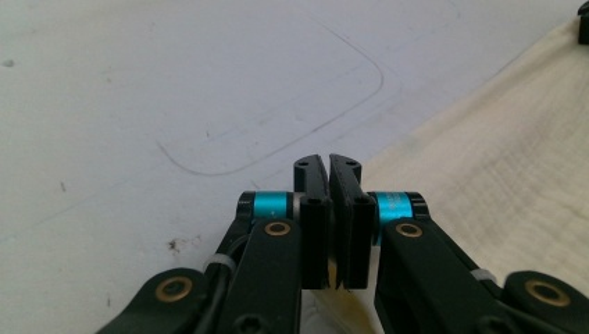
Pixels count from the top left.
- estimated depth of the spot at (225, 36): 0.208 m
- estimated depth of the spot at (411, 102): 0.185 m
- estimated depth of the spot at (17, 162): 0.135 m
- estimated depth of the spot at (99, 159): 0.140 m
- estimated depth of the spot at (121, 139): 0.147 m
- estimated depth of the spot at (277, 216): 0.085 m
